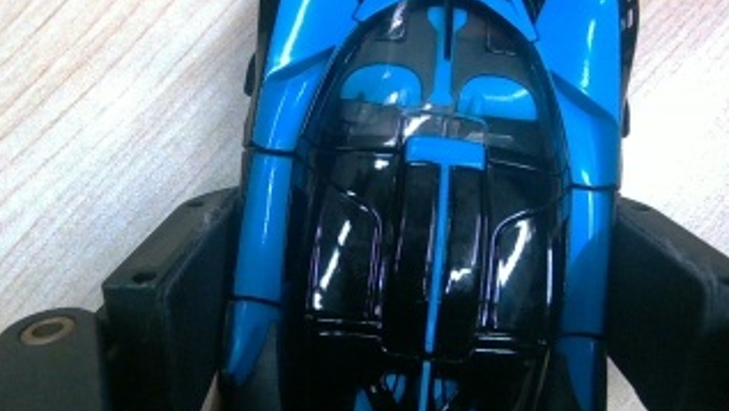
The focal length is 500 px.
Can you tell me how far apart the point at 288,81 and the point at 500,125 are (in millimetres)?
33

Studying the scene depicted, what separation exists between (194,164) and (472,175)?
2.50 inches

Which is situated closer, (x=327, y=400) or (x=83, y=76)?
(x=327, y=400)

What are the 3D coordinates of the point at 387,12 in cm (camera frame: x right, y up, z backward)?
(0.4, 3.0, -7.7)

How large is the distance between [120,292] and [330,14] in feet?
0.166

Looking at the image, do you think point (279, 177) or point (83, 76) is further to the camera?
point (83, 76)

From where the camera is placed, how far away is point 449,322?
0.233 feet

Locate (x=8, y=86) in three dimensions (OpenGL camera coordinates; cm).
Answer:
(-7.9, 2.7, -11.0)

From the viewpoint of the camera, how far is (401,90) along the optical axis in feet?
0.248

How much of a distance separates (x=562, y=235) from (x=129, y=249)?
8.5 cm

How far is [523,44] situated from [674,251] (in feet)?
0.122

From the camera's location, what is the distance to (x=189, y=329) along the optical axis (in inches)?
2.76

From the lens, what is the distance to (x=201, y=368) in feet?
0.244

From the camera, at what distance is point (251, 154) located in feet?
0.259

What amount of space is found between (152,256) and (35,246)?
0.181 feet

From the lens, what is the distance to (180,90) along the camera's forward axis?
0.110 m

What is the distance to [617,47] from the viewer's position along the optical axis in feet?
0.253

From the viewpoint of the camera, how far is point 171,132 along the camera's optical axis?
0.109 meters

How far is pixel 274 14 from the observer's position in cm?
7.9

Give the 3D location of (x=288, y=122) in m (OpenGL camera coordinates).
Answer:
(-0.012, 0.013, -0.078)

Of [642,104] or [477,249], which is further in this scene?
[642,104]
